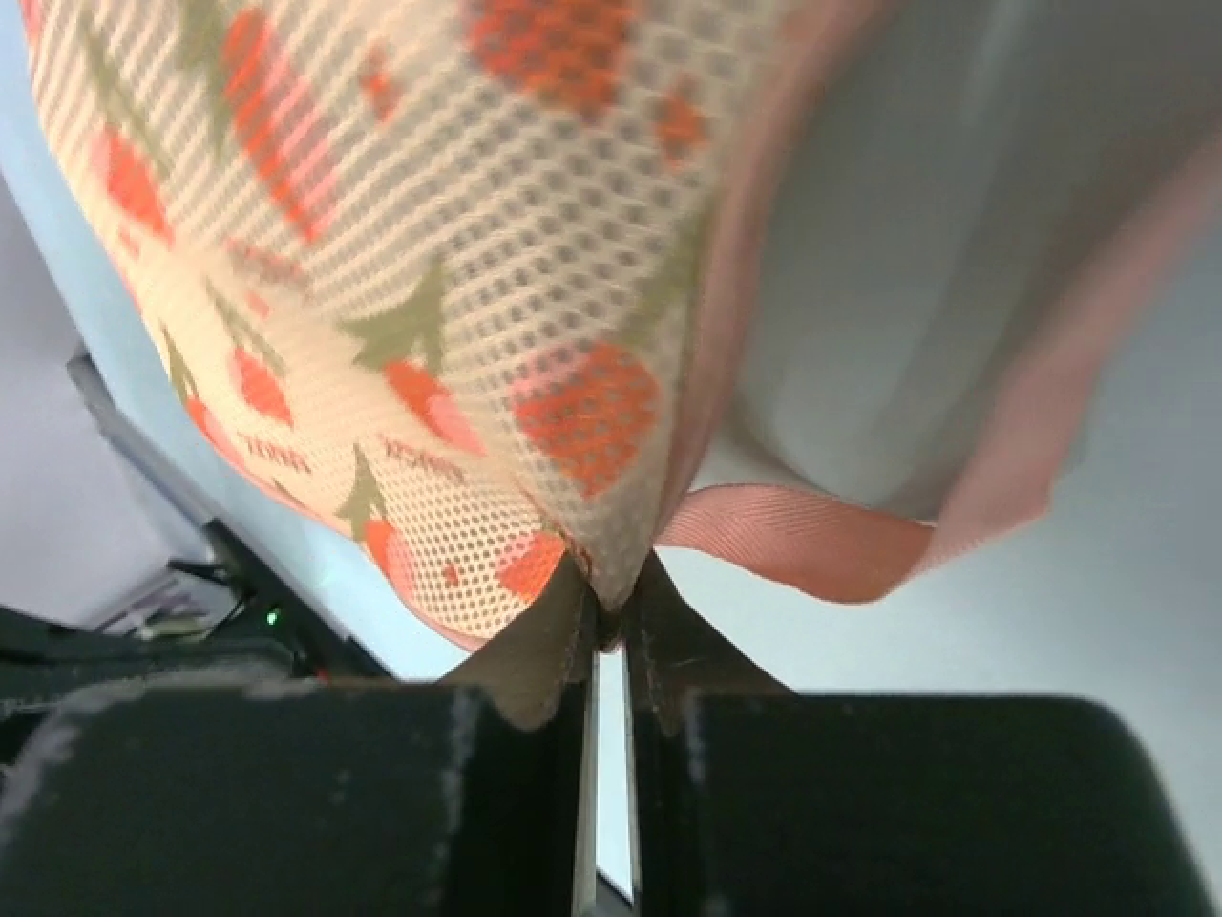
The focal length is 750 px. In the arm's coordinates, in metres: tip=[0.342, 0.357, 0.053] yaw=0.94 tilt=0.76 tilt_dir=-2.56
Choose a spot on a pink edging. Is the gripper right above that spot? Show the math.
Pink edging: at (802, 545)
Going straight down, the gripper lands at: (703, 478)
Error right in the picture ≈ 0.025 m
Error up in the picture ≈ -0.005 m
Picture right, in the arm's axes = (cos(yaw), sin(yaw)) = (cos(0.94), sin(0.94)) = (0.590, 0.808)
Picture up, in the arm's axes = (-sin(yaw), cos(yaw)) = (-0.808, 0.590)
Move = error right · picture right + error up · picture up = 0.025 · (0.590, 0.808) + (-0.005) · (-0.808, 0.590) = (0.019, 0.017) m
Goal = tip + move = (0.342, 0.357) + (0.019, 0.017) = (0.361, 0.374) m
Length of the move = √(0.019² + 0.017²) = 0.025 m
Lined up (within 0.02 m)? 0.025 ≥ 0.02, so no
